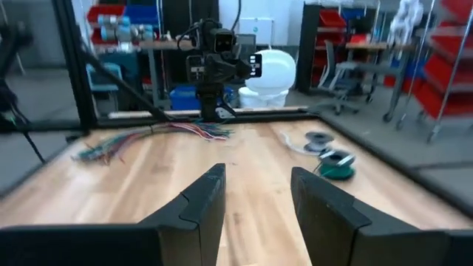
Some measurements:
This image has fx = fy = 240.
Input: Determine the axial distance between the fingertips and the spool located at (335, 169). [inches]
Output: I'd say 11.7 inches.
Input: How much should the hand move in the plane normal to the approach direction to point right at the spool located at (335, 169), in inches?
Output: The gripper should go 6.7 inches right and 6.4 inches down.
